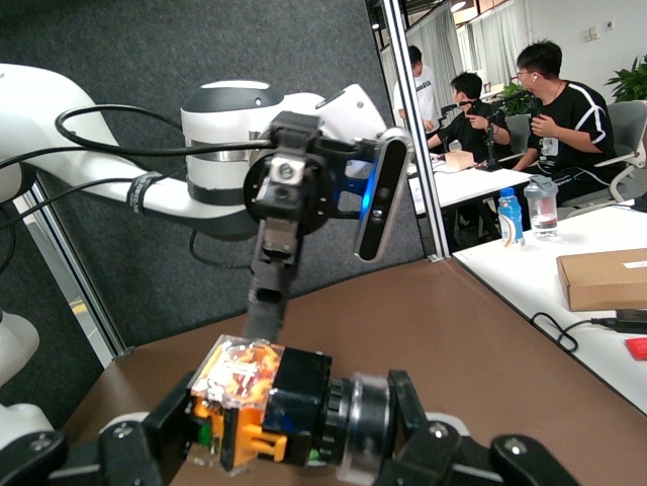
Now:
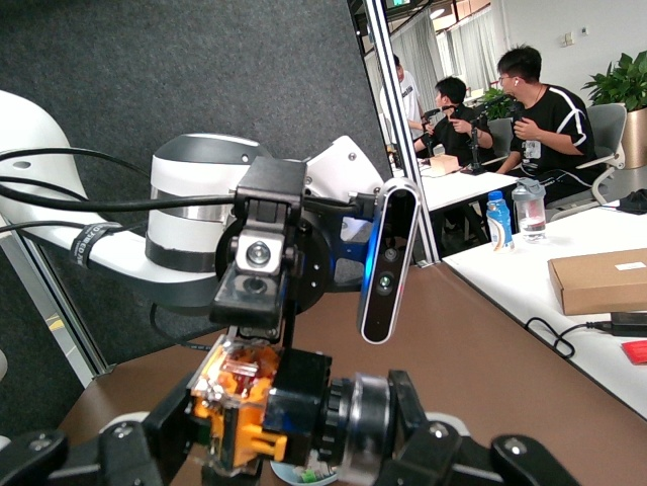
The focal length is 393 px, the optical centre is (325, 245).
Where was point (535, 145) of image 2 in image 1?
[552, 142]
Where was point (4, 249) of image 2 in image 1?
[32, 234]
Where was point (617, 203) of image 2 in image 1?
[631, 201]
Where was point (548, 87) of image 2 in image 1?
[567, 83]
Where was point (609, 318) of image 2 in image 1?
[614, 315]
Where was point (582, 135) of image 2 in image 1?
[601, 132]
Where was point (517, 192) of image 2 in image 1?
[529, 189]
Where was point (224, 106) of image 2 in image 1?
hidden
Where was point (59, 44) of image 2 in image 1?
[86, 38]
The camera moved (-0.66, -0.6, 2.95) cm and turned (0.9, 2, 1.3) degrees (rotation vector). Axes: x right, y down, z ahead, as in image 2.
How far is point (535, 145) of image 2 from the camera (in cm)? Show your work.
Same point in image 1: (552, 142)
Lens distortion: small
Without the rotation = (552, 142) rotated by (-0.9, -2, -1.3) degrees = (531, 146)
Disparity in x = 531 − 535 = -4 px, too small to triangulate
Depth by eye ≈ 255.2 cm
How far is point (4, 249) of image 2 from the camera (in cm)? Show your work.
Same point in image 1: (32, 234)
Lens distortion: small
Without the rotation = (32, 234) rotated by (-0.9, -2, -1.3) degrees = (10, 247)
Disparity in x = 10 − 4 = 6 px, too small to triangulate
Depth by eye ≈ 113.4 cm
